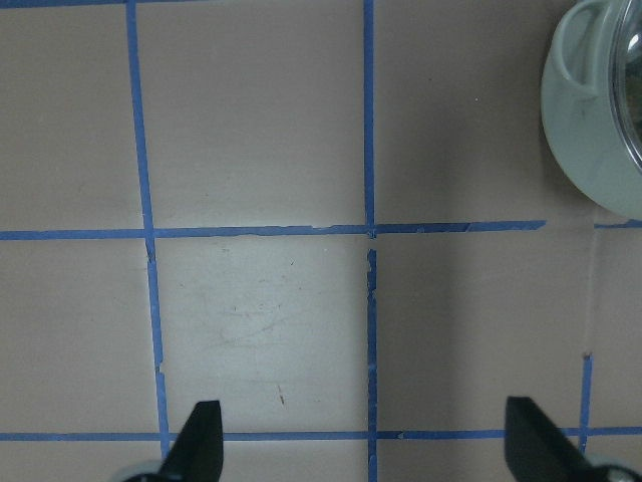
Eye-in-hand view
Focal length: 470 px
For the hand to aim right at the lid, up or down according to its camera? Answer: up
Please say if the lid is on the left or right of the tool. Answer: right
how far forward along the gripper's pointing direction is the lid relative to the finger tips
In centimetres, please. Answer: 22.2
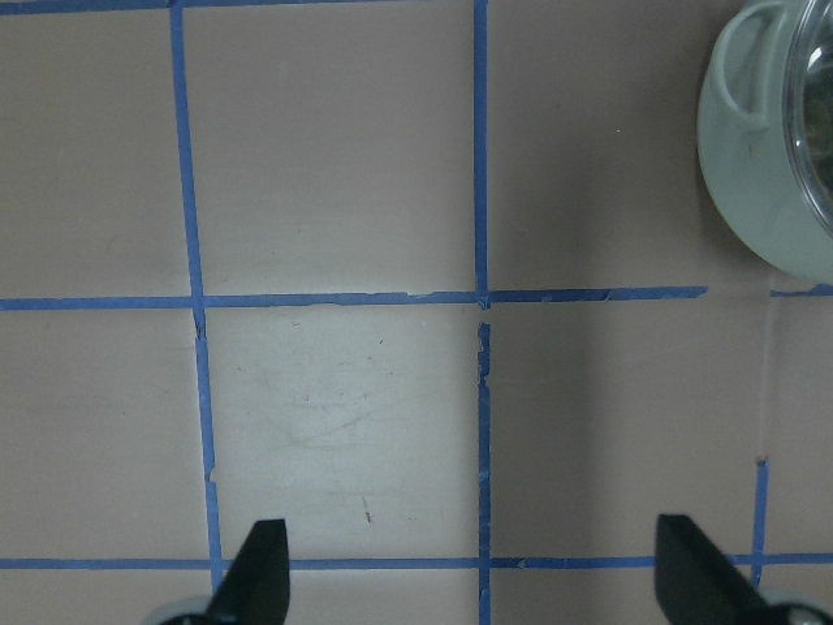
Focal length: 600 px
For the hand to aim right at the lid, up or down according to its camera? Answer: up
Please say if the lid is on the left or right of the tool. Answer: right
how far forward along the gripper's pointing direction is the lid relative to the finger tips
In centimetres, please. Answer: 22.6
